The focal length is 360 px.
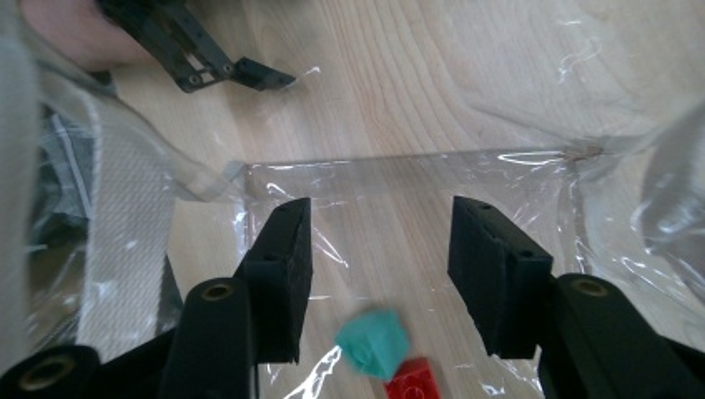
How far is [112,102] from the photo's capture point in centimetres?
11.9

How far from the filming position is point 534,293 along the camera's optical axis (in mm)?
71

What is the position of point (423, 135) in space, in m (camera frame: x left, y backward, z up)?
(-0.050, -0.254, 0.045)

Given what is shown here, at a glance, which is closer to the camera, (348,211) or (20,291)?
(20,291)

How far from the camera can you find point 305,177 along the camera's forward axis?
0.858 feet

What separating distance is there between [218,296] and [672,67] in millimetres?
312

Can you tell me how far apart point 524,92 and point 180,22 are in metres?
0.224

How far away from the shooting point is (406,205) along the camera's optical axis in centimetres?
25.3

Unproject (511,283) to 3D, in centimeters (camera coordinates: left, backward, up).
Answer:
(-3.2, -7.2, -1.7)

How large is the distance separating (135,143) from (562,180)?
248 millimetres

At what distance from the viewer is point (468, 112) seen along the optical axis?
0.826 feet

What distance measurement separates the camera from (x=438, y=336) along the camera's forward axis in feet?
0.811

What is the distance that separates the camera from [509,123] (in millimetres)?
248

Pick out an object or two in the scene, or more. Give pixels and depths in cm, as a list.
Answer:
- small teal block (374, 343): 23.2 cm
- red toy brick (411, 379): 23.1 cm

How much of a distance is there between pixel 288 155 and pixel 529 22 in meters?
0.194

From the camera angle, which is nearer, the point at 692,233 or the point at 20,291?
the point at 20,291

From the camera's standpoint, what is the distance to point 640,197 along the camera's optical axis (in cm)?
23.8
